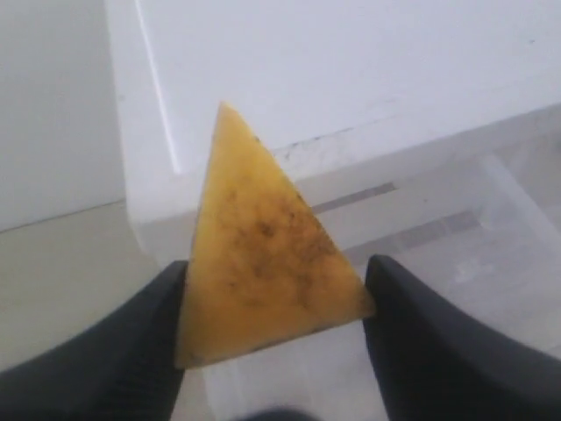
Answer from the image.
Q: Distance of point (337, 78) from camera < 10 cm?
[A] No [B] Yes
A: A
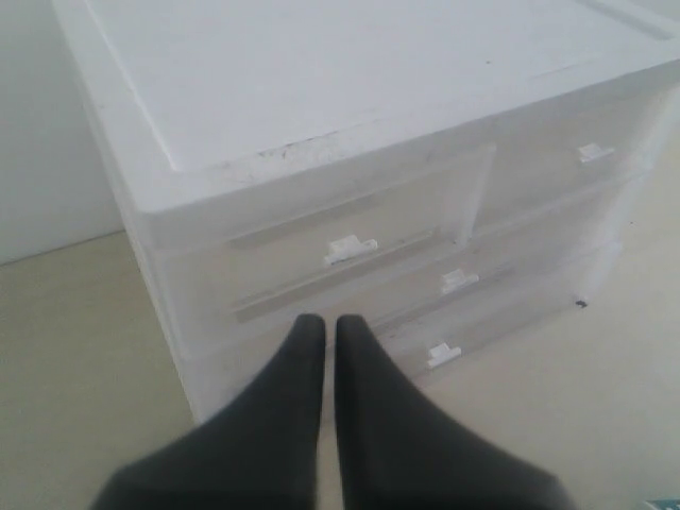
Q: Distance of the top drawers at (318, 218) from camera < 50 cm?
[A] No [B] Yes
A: B
